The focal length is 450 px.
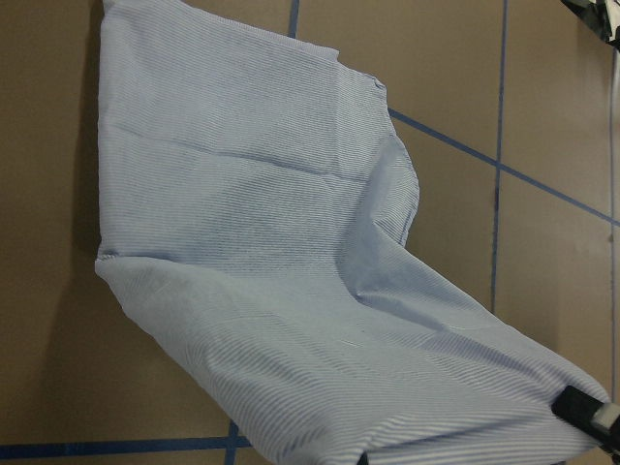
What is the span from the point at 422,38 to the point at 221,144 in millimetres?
363

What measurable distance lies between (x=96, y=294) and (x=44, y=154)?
117 mm

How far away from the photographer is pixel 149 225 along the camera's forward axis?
0.386 meters

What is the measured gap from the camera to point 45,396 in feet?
1.108

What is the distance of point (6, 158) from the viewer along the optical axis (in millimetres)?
338

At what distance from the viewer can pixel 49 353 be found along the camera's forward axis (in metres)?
0.342

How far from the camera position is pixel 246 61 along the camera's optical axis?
17.93 inches

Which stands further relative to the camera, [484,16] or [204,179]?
[484,16]

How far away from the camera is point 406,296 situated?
461mm

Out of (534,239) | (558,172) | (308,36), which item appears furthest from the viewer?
(558,172)

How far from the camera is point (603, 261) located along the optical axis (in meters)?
0.889

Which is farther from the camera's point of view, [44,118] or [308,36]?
[308,36]

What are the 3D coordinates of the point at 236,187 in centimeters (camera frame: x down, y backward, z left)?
(-4.7, -44.1, 7.2)

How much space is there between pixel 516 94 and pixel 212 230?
597mm

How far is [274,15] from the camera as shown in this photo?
0.488 m

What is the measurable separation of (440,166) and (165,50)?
1.264 feet

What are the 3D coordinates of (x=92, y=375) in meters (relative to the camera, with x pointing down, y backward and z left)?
(0.111, -0.357, 0.173)

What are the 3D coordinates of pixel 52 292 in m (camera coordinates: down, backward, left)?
(0.044, -0.347, 0.199)

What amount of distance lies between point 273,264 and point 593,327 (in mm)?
703

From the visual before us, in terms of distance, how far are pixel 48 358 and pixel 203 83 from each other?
0.272 m

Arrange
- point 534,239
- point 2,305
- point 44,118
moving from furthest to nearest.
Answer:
point 534,239 > point 44,118 > point 2,305

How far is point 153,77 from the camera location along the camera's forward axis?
40.2cm
